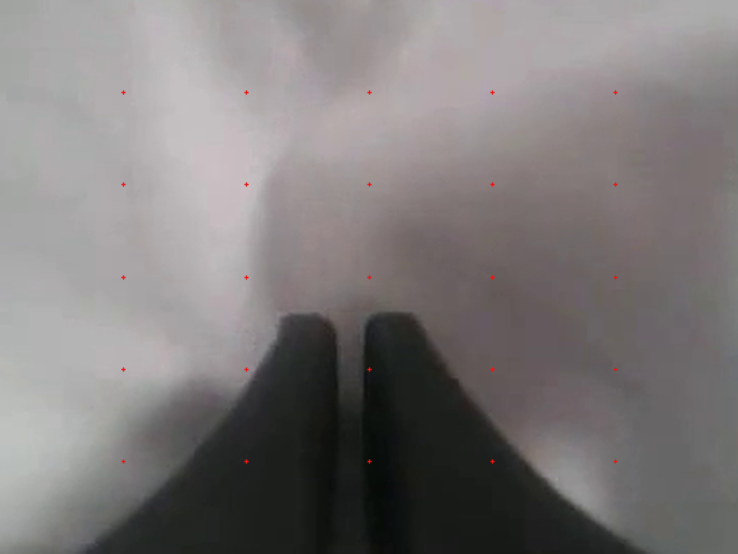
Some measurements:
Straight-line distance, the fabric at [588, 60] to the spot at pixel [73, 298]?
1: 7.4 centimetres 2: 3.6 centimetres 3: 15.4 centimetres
1
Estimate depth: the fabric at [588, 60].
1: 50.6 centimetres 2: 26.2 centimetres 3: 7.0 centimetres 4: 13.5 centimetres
4
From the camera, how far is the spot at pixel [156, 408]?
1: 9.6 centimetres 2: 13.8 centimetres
2
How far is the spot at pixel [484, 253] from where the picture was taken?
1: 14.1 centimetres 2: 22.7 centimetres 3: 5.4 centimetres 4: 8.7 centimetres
1
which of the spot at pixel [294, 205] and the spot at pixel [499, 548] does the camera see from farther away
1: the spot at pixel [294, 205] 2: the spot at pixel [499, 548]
1
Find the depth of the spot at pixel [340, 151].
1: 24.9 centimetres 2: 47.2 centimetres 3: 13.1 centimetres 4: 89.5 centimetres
3
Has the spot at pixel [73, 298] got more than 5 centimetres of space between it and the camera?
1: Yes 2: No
1
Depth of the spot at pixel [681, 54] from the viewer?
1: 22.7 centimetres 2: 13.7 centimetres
2
